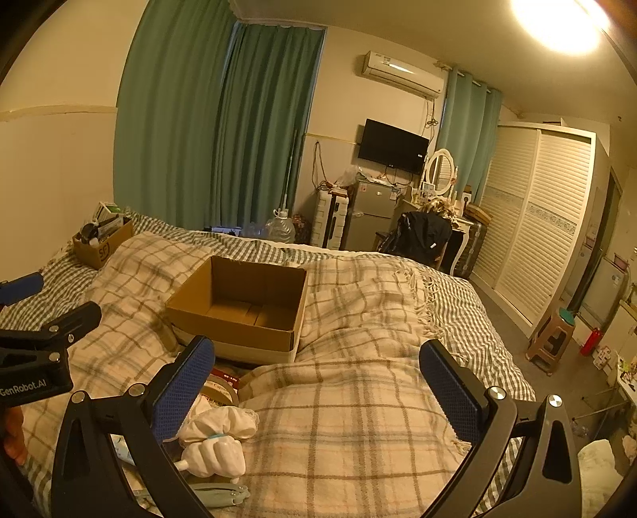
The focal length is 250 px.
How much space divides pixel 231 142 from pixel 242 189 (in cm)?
53.4

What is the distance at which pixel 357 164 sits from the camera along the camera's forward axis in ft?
7.718

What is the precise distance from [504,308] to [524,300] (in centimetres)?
26.1

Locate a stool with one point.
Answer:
(552,339)

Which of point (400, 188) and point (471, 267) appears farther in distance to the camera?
point (471, 267)

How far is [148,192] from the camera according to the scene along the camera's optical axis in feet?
3.906

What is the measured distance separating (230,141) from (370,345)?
98.41 inches

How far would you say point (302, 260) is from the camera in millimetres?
740

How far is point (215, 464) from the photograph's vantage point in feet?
0.497

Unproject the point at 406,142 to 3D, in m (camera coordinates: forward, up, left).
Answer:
(2.215, 1.296, -0.918)

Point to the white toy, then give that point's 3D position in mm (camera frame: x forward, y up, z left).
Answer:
[216, 442], at (167, -160, 93)

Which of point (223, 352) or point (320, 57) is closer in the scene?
point (223, 352)

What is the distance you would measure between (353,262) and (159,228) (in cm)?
70.4

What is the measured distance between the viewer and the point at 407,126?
2.188 meters

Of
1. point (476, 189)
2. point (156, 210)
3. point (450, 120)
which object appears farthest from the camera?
point (476, 189)

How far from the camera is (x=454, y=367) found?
3.05 inches

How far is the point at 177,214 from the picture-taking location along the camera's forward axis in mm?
1680

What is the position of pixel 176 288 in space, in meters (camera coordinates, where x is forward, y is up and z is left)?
(0.470, -0.046, 0.308)

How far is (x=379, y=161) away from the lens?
2320 mm
